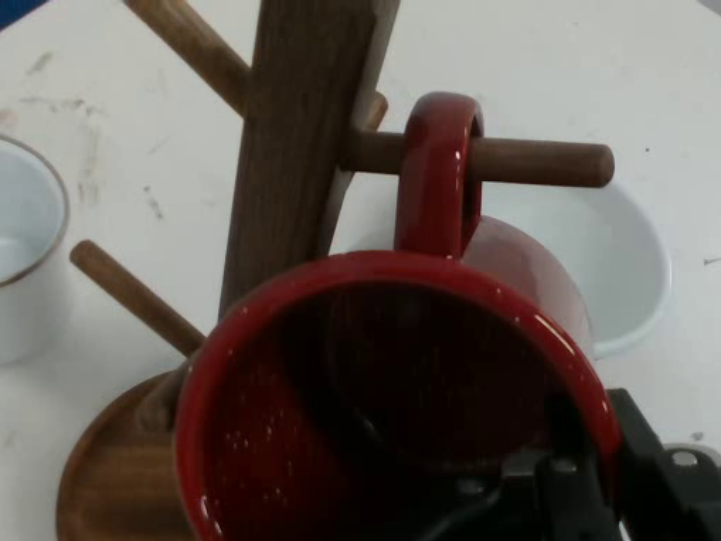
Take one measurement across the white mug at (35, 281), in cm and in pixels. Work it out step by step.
Actual size ≈ 9.5 cm
Endpoints: (35, 153), (35, 351)
Apparent size = 351 − 153 = 198 px
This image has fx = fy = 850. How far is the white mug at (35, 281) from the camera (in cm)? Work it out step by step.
Depth = focal length × actual size / apparent size = 850 × 9.5 / 198 = 40.8 cm
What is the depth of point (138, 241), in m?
0.470
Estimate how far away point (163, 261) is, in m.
0.469
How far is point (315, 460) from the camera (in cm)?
22.8
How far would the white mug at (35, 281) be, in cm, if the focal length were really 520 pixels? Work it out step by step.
Depth = focal length × actual size / apparent size = 520 × 9.5 / 198 = 24.9 cm
